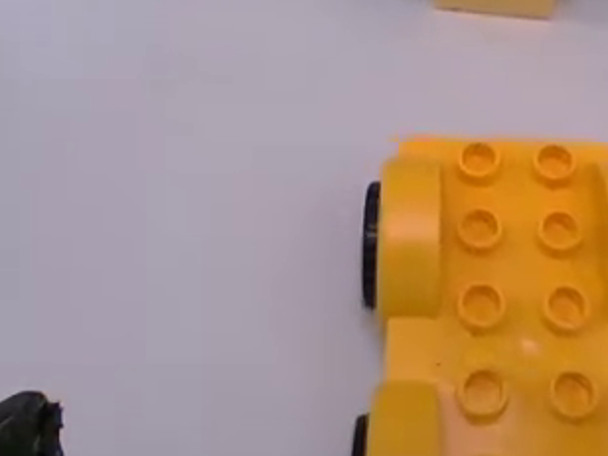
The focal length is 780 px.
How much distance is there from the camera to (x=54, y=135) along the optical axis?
0.662 feet

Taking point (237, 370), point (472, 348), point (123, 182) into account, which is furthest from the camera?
point (123, 182)

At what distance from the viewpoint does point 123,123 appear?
20.1cm

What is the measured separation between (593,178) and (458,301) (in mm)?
40

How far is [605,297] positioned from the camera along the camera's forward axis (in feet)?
0.464

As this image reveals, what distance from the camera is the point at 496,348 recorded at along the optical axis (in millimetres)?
141

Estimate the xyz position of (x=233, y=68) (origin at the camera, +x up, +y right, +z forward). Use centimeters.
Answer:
(4.2, -1.8, 20.6)

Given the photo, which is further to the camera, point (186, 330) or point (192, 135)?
point (192, 135)

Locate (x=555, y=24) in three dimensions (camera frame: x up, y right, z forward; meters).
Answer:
(0.056, 0.069, 0.203)

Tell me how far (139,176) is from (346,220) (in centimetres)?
5.1

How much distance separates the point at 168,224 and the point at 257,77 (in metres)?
0.046

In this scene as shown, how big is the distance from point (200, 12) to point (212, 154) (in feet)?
0.157

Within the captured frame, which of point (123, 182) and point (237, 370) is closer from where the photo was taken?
point (237, 370)

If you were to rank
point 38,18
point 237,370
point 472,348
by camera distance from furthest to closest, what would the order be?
1. point 38,18
2. point 237,370
3. point 472,348

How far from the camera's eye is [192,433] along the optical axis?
0.535ft

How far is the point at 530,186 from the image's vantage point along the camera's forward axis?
15.6 cm

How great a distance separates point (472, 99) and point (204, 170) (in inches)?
2.72

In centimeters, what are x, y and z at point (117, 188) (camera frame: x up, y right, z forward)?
(1.0, -4.3, 19.2)

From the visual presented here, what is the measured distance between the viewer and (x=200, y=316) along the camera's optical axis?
175 millimetres

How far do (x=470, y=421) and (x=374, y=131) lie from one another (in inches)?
3.23

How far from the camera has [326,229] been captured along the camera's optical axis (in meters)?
0.181

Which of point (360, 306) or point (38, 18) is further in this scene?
point (38, 18)

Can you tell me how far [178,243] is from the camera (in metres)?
0.183
